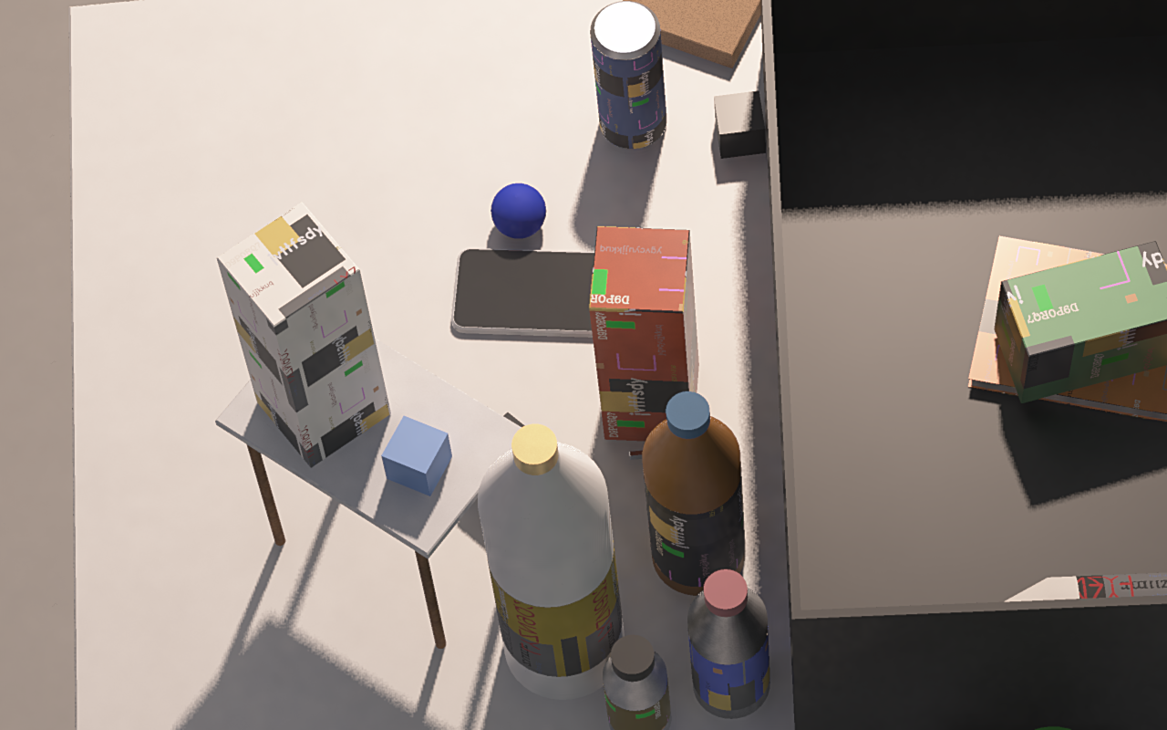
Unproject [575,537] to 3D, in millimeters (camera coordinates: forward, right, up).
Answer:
(2556, -5, -115)

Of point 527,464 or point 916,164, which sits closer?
point 527,464

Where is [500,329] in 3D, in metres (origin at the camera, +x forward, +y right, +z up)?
(2.905, -0.063, 0.027)

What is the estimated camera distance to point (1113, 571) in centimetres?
278.0

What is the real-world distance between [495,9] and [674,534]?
546mm

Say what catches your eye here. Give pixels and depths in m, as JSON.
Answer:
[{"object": "bottle", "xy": [636, 686], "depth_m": 2.662}, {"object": "block", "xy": [739, 124], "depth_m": 2.948}]

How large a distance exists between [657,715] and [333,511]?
1.021ft

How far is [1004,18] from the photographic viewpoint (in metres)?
2.979

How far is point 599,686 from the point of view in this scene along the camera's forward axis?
276.0 cm

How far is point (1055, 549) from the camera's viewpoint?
9.160 ft

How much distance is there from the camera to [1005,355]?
9.338 feet

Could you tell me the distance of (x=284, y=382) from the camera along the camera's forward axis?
8.381 ft

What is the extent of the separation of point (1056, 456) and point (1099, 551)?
83 mm

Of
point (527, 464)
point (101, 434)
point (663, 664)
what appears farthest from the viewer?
point (101, 434)

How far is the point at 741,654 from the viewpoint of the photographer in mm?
2654

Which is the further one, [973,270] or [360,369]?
[973,270]

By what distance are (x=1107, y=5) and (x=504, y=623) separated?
0.706 meters

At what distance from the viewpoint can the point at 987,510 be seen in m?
2.811
